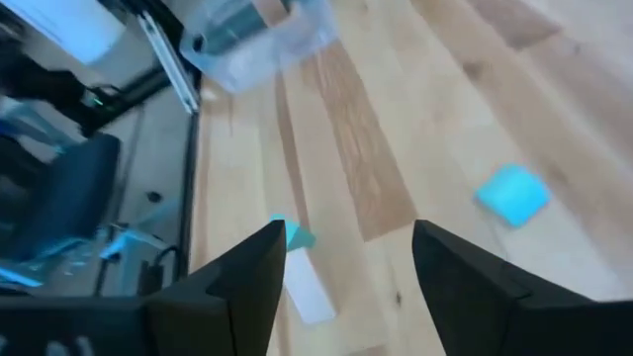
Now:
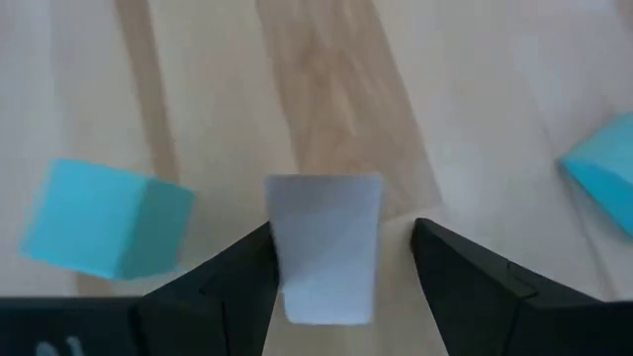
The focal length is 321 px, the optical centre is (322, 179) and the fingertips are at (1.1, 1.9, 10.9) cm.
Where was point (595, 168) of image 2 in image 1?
[492, 196]
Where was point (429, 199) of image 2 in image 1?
[413, 218]
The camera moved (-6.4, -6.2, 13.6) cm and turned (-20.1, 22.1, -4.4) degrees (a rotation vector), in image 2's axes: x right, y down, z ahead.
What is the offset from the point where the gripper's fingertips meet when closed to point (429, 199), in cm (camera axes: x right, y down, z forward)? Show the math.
Same point in image 1: (413, 218)
Lens distortion: small
With the camera's turn undone = (413, 218) rotated by (20.1, -22.1, 4.4) degrees = (287, 105)
Shift in x = 287 - 429 = -142 px
Pixels from centre = 287 - 322 = -35 px
Depth = (focal length * move right - pixels from centre * move ahead) / shift = (321 * (-6.4) - (-35) * 13.6) / (-142) = (-2054.4 - (-476)) / (-142) = -1578.4 / (-142) = 11.1 cm
Right of the camera = (x - centre x) * depth / focal length = (429 - 322) * 11.1 / 321 = 3.7 cm
Down from the camera = (y - centre y) * depth / focal length = (199 - 179) * 11.1 / 321 = 0.7 cm
From the fingertips = (right, down, depth) - fingertips = (3.7, 0.7, 11.1) - (1.1, 1.9, 10.9) = (2.6, -1.2, 0.2) cm
Between the fingers? maybe
